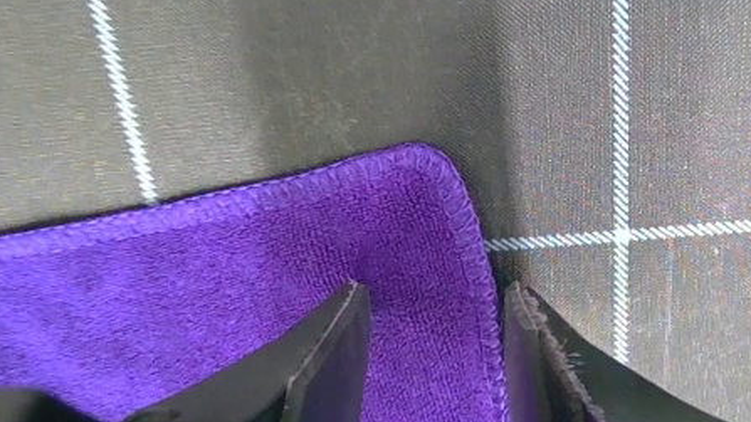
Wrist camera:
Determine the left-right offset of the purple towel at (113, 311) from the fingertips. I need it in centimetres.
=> About 7.7 centimetres to the left, I think.
